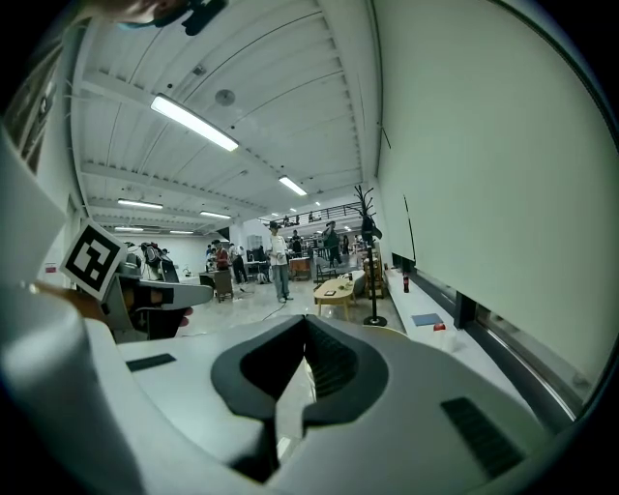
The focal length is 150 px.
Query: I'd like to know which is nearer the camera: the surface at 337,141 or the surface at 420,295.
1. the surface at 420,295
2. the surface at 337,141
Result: 1
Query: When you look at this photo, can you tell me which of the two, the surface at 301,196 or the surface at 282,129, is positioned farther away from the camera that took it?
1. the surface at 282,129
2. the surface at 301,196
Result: 2
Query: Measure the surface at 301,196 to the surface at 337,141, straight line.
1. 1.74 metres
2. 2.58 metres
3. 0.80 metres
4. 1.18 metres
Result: 2
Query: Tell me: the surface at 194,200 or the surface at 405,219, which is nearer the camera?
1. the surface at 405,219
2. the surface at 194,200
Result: 1
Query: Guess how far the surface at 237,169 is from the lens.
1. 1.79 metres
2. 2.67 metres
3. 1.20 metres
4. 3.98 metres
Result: 2
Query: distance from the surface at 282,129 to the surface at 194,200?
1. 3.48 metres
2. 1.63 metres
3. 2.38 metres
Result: 1
